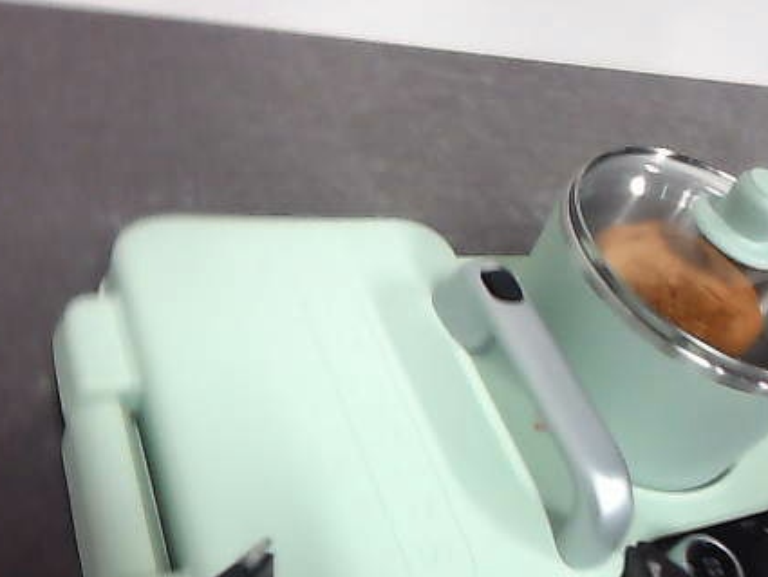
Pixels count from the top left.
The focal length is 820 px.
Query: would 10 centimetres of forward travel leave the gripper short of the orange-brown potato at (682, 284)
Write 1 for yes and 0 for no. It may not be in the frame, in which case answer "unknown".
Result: 1
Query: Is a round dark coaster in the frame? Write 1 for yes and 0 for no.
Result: 0
